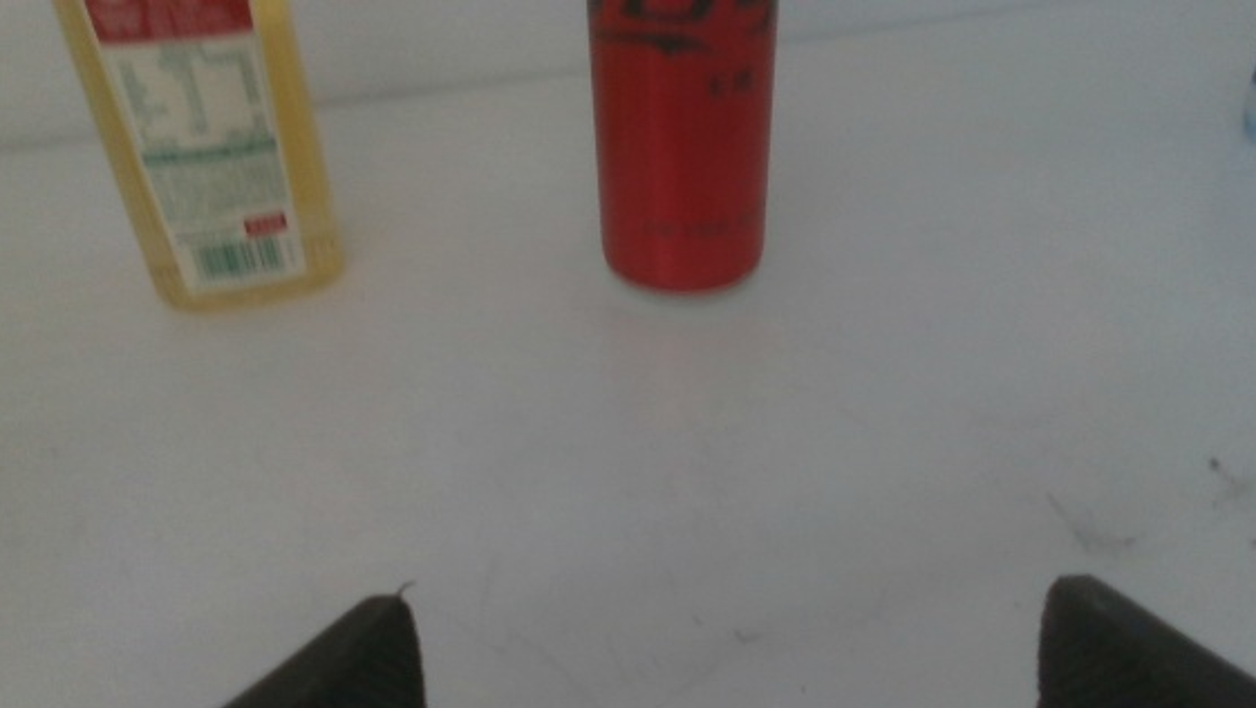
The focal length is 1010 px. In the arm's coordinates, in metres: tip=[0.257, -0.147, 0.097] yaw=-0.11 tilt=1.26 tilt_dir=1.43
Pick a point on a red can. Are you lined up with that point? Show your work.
Red can: at (683, 52)
Where the gripper would land if lowered vertically: below the picture
Offset right in the picture ≈ -0.005 m
Offset up in the picture ≈ 0.208 m
Picture right, in the arm's axes = (cos(yaw), sin(yaw)) = (cos(-0.11), sin(-0.11)) = (0.994, -0.110)
Picture up, in the arm's axes = (-sin(yaw), cos(yaw)) = (0.110, 0.994)
Move = offset right × picture right + offset up × picture up = -0.005 × (0.994, -0.110) + 0.208 × (0.110, 0.994) = (0.018, 0.207) m
New position = tip + move = (0.257, -0.147) + (0.018, 0.207) = (0.275, 0.060) m
Distance to move = √(0.018² + 0.207²) = 0.208 m
Lined up (within 0.02 m)? 0.208 ≥ 0.02, so no
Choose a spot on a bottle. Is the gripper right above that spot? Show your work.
Bottle: at (186, 66)
Where the gripper would land if lowered vertically: below the picture
Offset right in the picture ≈ -0.143 m
Offset up in the picture ≈ 0.209 m
Picture right, in the arm's axes = (cos(yaw), sin(yaw)) = (cos(-0.11), sin(-0.11)) = (0.994, -0.110)
Picture up, in the arm's axes = (-sin(yaw), cos(yaw)) = (0.110, 0.994)
Move = offset right × picture right + offset up × picture up = -0.143 × (0.994, -0.110) + 0.209 × (0.110, 0.994) = (-0.119, 0.223) m
New position = tip + move = (0.257, -0.147) + (-0.119, 0.223) = (0.138, 0.076) m
Distance to move = √((-0.119)² + 0.223²) = 0.253 m
Lined up (within 0.02 m)? 0.253 ≥ 0.02, so no
